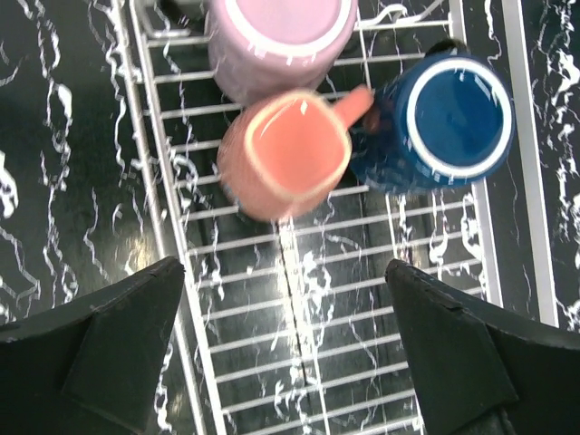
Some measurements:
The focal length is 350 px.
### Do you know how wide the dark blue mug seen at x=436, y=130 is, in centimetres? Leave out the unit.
7.8

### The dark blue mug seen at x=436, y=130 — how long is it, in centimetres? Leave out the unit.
11.1

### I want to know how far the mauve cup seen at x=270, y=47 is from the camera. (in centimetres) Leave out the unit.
18.8

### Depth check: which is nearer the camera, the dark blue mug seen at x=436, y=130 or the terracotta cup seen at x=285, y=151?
terracotta cup

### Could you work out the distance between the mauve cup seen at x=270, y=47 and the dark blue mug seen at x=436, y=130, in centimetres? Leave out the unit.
10.8

